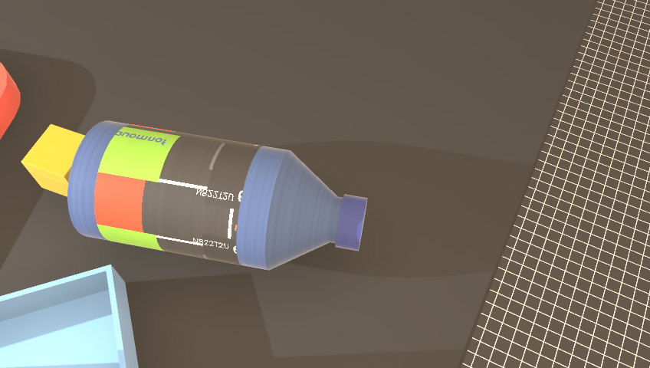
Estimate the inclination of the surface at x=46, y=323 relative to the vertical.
90°
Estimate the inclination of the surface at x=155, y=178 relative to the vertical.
72°
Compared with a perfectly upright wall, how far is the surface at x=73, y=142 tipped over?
90°
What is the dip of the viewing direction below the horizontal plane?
58°
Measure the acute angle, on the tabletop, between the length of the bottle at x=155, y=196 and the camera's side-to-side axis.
11°
